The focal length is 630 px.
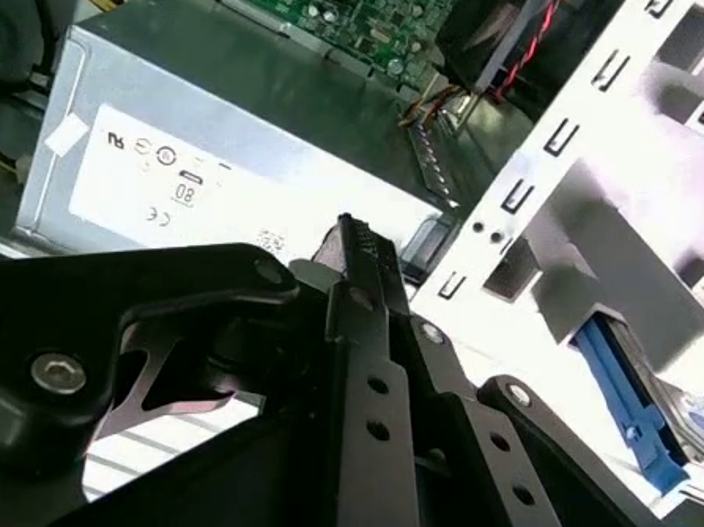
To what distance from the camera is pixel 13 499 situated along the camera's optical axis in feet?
0.217

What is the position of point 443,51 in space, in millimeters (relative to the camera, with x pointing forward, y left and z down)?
(260, -37, -86)

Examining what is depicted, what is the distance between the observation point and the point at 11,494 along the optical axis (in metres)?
0.067

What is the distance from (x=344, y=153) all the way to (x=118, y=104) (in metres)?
0.075

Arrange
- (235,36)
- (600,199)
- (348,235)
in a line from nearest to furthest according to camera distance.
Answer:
(348,235)
(235,36)
(600,199)

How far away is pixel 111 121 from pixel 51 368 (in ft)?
0.488

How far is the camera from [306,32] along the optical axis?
32.5 centimetres

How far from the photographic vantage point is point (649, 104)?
0.356 metres

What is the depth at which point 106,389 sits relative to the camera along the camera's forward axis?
0.240 feet

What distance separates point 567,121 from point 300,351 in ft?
0.399

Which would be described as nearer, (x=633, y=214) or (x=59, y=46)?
(x=59, y=46)

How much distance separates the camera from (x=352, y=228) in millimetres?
157

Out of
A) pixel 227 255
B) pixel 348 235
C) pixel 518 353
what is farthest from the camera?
pixel 518 353

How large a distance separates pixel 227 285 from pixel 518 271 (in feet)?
0.966

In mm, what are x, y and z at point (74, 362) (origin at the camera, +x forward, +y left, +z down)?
(74, 34, 12)

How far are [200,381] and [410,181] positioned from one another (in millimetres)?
140

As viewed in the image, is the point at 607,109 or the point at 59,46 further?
the point at 59,46

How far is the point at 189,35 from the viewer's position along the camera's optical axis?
0.243 metres

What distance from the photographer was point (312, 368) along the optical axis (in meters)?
0.105

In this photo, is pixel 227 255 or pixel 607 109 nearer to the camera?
pixel 227 255

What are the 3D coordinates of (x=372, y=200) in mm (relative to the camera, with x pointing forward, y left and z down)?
(216, -7, -21)

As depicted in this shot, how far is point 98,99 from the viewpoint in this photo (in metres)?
0.198
